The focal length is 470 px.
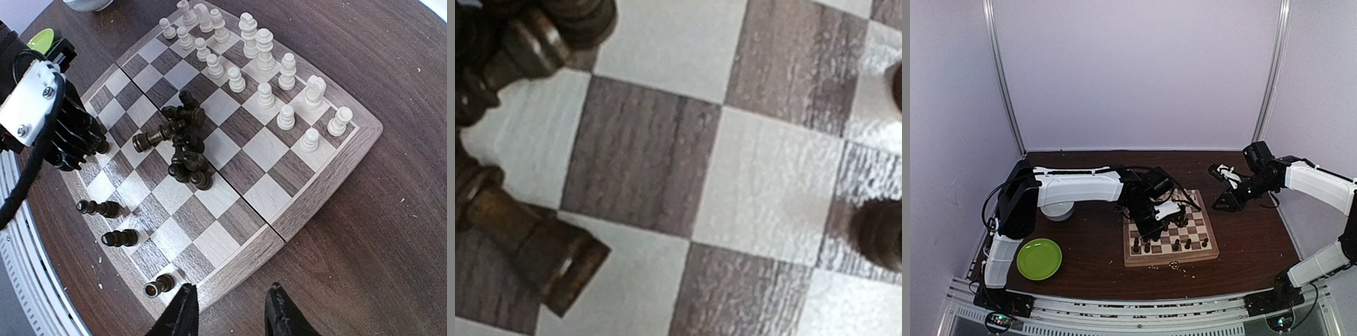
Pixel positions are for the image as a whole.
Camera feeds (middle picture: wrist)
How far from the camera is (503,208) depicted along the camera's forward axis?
0.090 meters

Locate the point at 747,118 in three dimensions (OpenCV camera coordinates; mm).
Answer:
(15, -11, 104)

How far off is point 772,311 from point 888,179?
0.137 ft

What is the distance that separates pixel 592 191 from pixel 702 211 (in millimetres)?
24

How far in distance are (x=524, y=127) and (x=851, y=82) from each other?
0.247ft

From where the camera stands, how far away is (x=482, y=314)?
0.331 feet

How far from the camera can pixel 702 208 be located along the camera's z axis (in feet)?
0.340

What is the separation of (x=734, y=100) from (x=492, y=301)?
71 mm

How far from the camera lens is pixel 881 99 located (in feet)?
0.347

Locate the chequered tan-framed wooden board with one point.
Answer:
[655,144]

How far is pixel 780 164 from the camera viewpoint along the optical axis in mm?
105

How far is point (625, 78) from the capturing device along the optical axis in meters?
0.103

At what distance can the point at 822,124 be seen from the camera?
0.105m

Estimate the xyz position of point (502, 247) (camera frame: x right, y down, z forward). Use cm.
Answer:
(-3.5, 1.5, 8.9)

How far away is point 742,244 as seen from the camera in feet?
0.342
